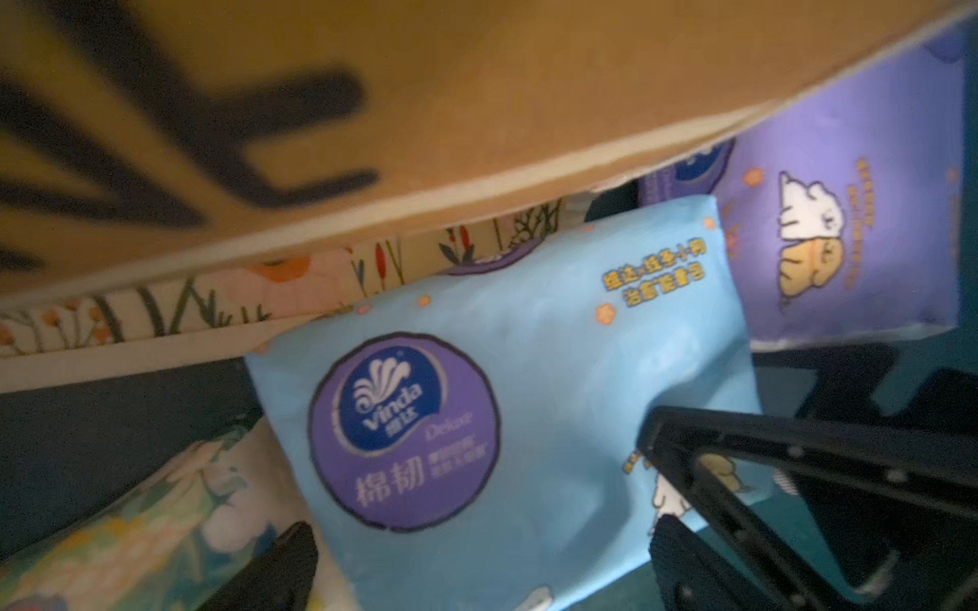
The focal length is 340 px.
1. What tool-frame translation puts the tip on the blue pack at (502, 369)? Reply in plain English.
Reaching the blue pack at (502, 369) means the fingers travel 0 cm to the right, 3 cm up and 2 cm forward.
